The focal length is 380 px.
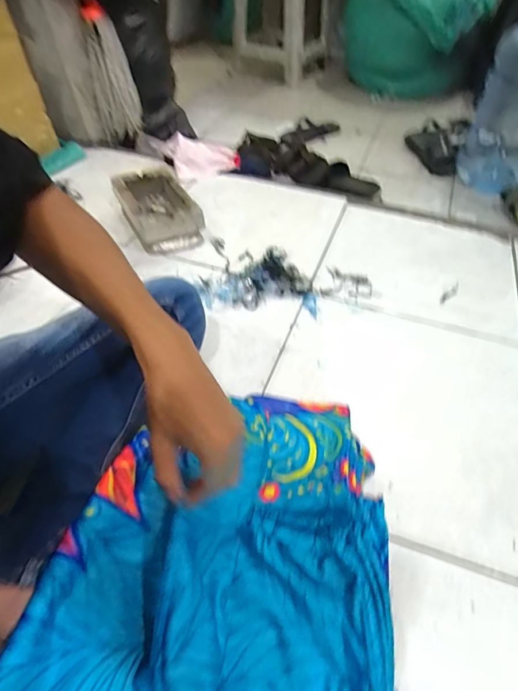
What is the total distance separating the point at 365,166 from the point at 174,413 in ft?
3.839

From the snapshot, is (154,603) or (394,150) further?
(394,150)

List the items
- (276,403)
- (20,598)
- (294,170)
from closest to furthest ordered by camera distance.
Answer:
(20,598)
(276,403)
(294,170)

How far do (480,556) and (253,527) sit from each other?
10.55 inches

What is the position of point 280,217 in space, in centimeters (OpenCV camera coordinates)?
(5.1, -29.3, 89.7)

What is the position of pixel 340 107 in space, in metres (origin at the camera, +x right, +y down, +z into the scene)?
(0.335, -0.970, 1.595)

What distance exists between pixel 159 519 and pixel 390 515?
0.903 ft

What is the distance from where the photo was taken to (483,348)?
0.632m

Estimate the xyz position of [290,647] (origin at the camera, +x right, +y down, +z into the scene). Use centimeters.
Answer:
(3.0, 29.3, 35.8)

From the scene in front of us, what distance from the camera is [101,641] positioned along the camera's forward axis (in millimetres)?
329

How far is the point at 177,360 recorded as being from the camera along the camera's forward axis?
33.5cm

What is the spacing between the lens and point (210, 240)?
82.3cm

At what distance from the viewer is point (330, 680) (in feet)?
1.100

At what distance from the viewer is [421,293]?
2.366ft

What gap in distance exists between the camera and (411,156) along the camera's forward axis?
1.239 meters

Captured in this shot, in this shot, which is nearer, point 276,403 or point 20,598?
point 20,598

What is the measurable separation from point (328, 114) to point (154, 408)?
1.647 m

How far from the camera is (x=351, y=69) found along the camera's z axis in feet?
5.273

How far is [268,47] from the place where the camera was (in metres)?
1.676

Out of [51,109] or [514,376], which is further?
[51,109]

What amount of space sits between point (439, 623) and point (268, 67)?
1970 mm

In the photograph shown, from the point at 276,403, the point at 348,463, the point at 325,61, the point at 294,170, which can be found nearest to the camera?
the point at 348,463

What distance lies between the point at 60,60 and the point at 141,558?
1.133 metres
